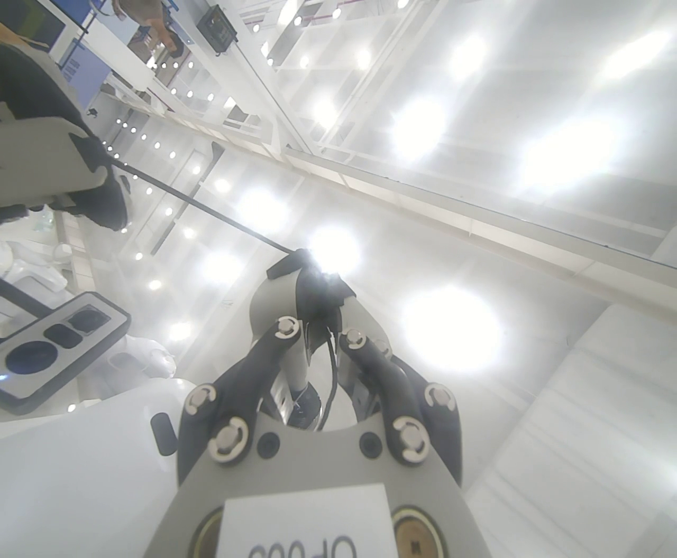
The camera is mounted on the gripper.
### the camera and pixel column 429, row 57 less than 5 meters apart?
Yes.

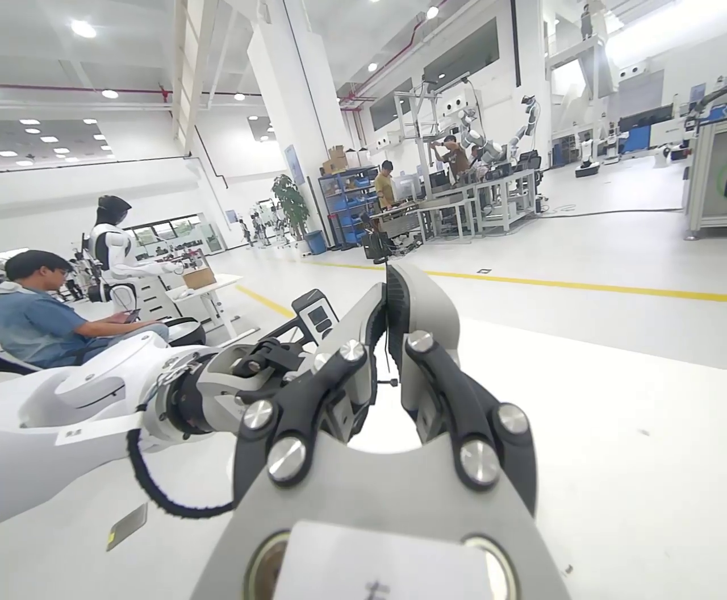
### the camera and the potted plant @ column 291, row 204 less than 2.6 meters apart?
No.

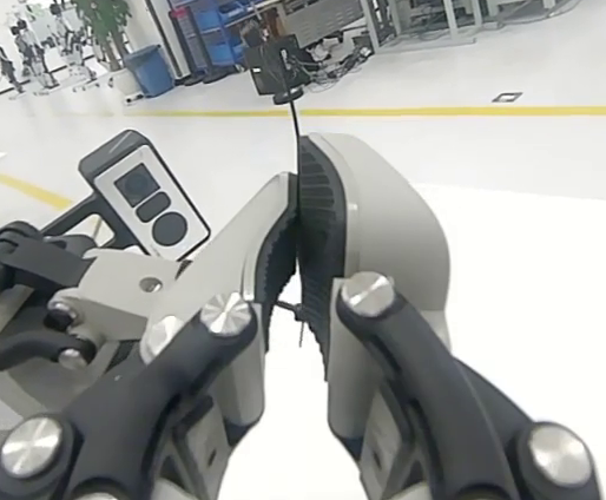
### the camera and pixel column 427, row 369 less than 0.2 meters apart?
Yes.

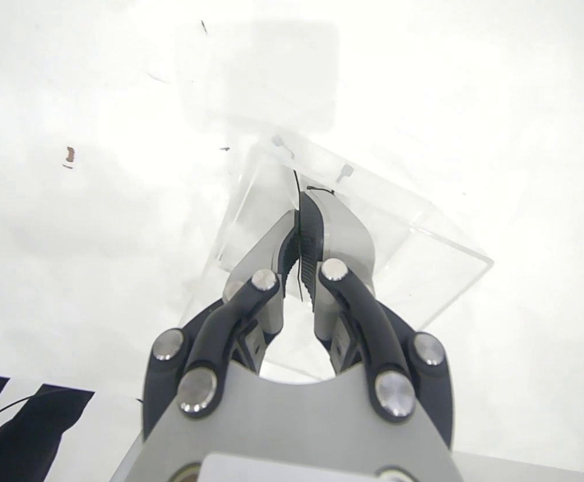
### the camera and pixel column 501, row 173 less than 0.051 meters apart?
No.

